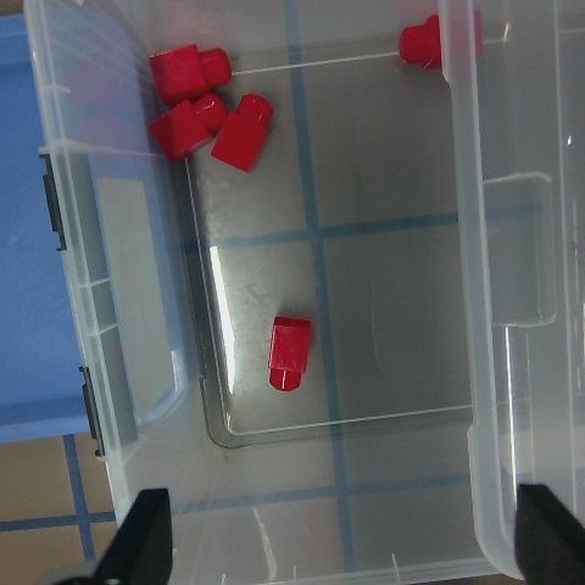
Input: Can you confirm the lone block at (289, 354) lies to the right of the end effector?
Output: no
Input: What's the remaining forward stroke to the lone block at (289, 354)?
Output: 29.3 cm
